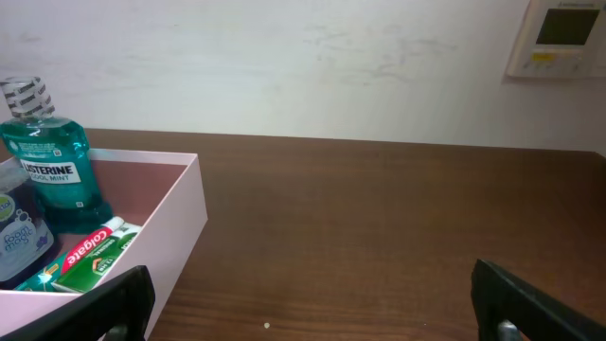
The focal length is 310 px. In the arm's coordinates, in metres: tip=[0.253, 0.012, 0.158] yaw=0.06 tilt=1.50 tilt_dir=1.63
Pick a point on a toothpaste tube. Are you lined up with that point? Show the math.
Toothpaste tube: pixel (39, 283)
Where the gripper would land, going straight down: below the picture
Gap right in the picture ≈ -0.227 m
Gap up in the picture ≈ 0.119 m
Picture right, in the arm's axes = (cos(yaw), sin(yaw)) = (cos(0.06), sin(0.06)) = (0.998, 0.060)
Picture up, in the arm's axes = (-sin(yaw), cos(yaw)) = (-0.060, 0.998)
Move = gap right × picture right + gap up × picture up = -0.227 × (0.998, 0.060) + 0.119 × (-0.060, 0.998) = (-0.234, 0.105) m
New position = tip + move = (0.253, 0.012) + (-0.234, 0.105) = (0.019, 0.117) m
Distance to move = √((-0.234)² + 0.105²) = 0.256 m
Lined up (within 0.02 m)? 0.256 ≥ 0.02, so no
